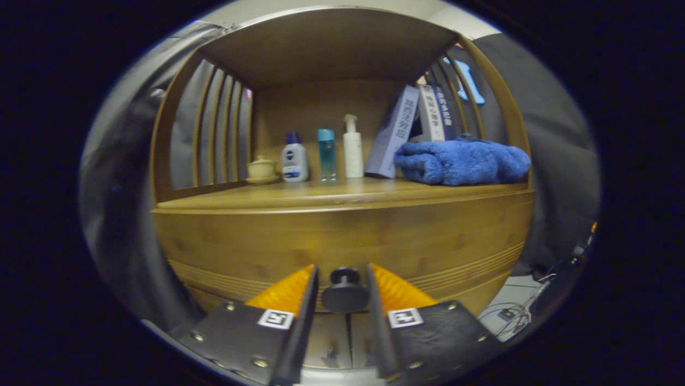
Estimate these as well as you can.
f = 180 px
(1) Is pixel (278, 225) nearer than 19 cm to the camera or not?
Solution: yes
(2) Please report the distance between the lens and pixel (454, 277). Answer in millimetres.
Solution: Close to 155 mm.
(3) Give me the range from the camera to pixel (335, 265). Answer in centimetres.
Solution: About 15.3 cm.
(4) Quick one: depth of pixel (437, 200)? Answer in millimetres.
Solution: Maybe 156 mm.
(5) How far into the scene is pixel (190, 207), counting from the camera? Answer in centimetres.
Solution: I'd say 15.7 cm.
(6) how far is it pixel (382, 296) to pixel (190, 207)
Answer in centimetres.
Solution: It comes to 22.6 cm.
